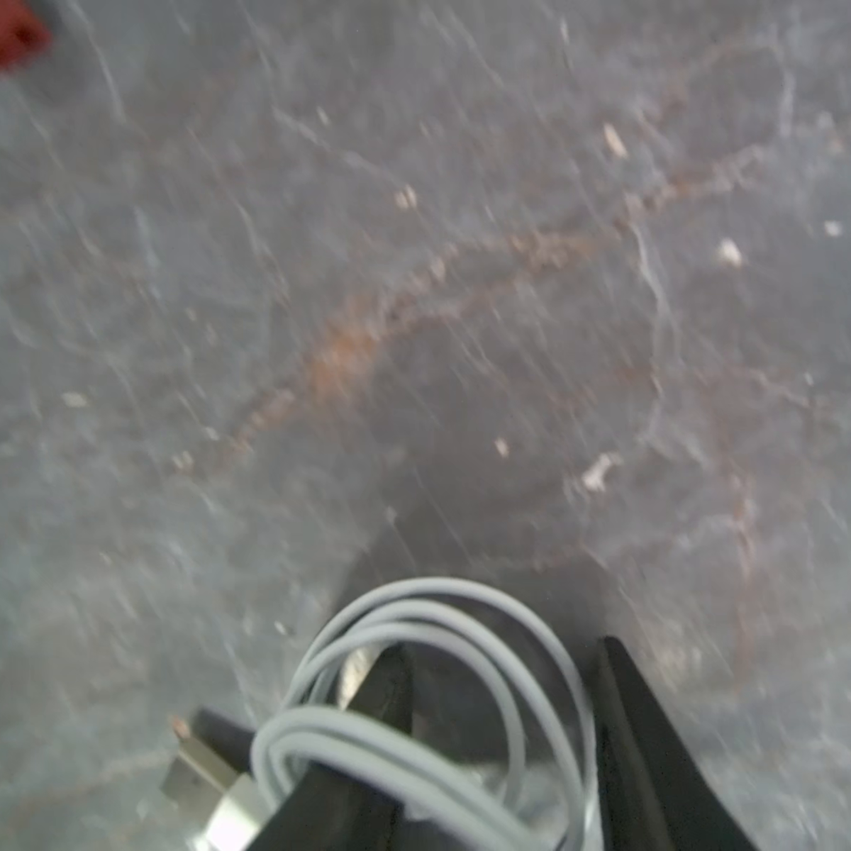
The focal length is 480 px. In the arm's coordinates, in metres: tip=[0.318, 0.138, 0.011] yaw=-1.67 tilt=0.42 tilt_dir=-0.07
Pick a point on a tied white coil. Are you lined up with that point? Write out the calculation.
Tied white coil: at (358, 746)
Spot straight below the gripper: (498, 676)
Offset right in the image ≈ -0.021 m
Offset up in the image ≈ 0.004 m
Image right, in the arm's axes = (cos(yaw), sin(yaw)) = (cos(-1.67), sin(-1.67)) = (-0.099, -0.995)
Image up, in the arm's axes = (-sin(yaw), cos(yaw)) = (0.995, -0.099)
Move = offset right × image right + offset up × image up = -0.021 × (-0.099, -0.995) + 0.004 × (0.995, -0.099) = (0.006, 0.020) m
Target = tip + move = (0.318, 0.138) + (0.006, 0.020) = (0.324, 0.158) m
Length of the move = √(0.006² + 0.020²) = 0.021 m
Lined up (within 0.02 m)? 0.021 ≥ 0.02, so no
